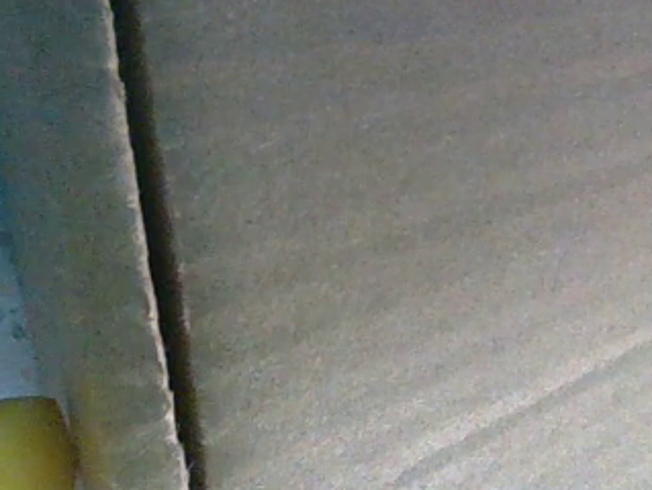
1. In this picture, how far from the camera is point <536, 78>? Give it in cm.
14.0 cm
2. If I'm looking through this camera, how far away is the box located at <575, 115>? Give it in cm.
14.6 cm
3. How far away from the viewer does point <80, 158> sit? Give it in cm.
10.8 cm
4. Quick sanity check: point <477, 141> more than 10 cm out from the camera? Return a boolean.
true
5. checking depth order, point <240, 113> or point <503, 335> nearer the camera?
point <240, 113>
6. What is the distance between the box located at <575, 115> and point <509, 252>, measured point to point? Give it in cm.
2.9 cm
